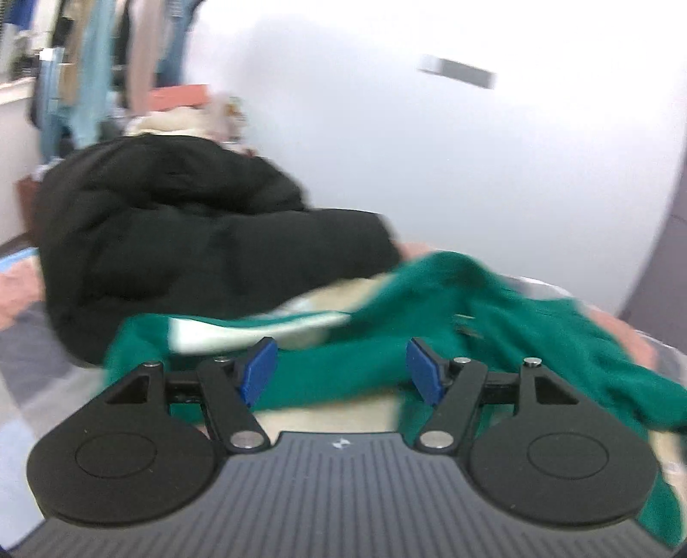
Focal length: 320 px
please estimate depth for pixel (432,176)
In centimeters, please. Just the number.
153

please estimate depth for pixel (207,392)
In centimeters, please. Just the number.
8

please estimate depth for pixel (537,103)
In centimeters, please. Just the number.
123

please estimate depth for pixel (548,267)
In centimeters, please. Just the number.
155

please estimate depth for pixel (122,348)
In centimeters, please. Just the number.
22

